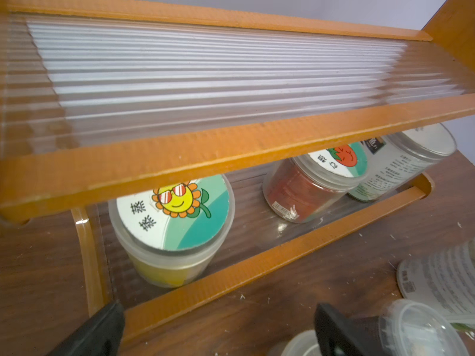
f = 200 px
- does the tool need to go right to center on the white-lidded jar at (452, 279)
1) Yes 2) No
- 1)
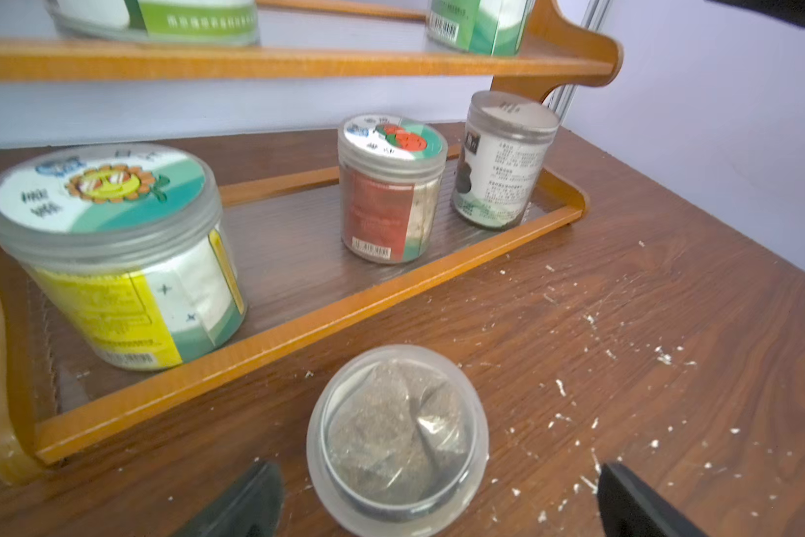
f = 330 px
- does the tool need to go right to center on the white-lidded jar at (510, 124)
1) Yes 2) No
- 1)
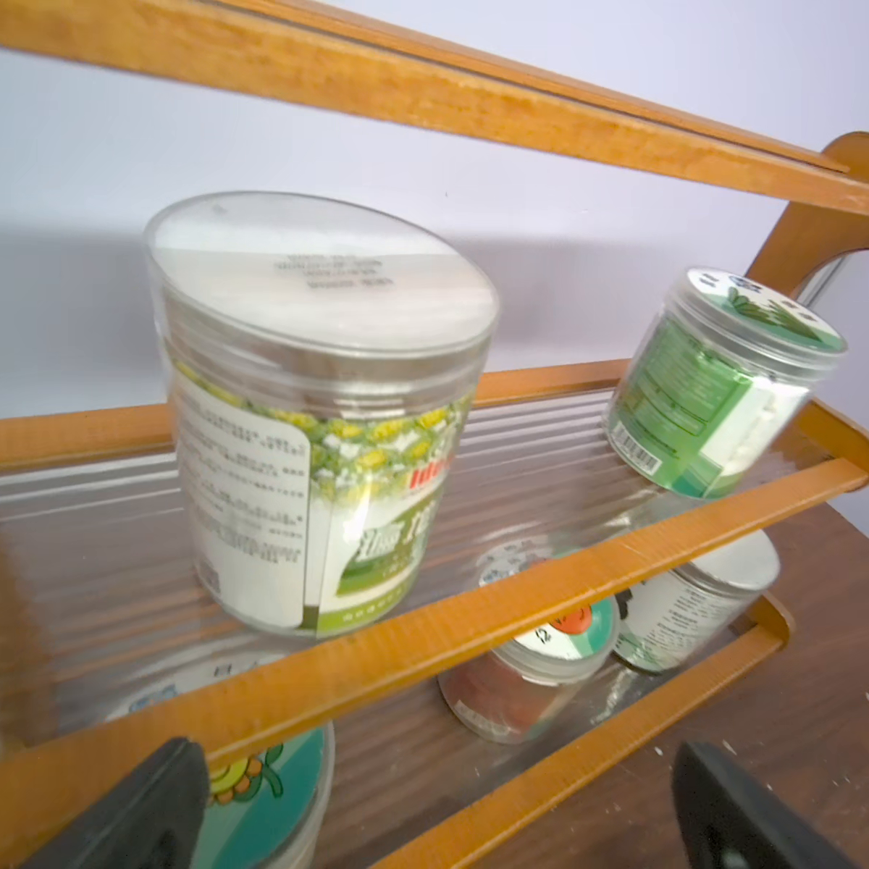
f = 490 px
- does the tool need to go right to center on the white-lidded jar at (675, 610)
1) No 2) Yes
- 2)
